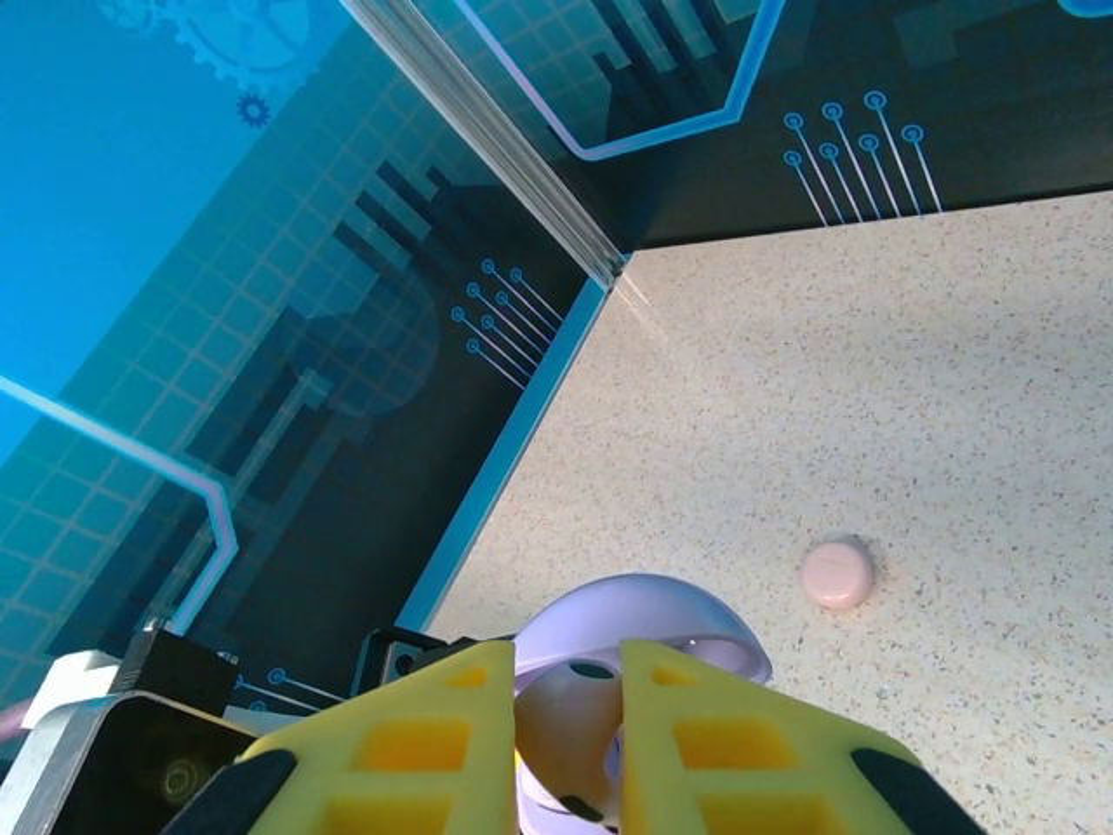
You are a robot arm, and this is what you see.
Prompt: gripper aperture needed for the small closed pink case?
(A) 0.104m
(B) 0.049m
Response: (B) 0.049m

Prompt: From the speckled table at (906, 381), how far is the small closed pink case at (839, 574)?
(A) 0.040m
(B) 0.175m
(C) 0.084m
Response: (B) 0.175m

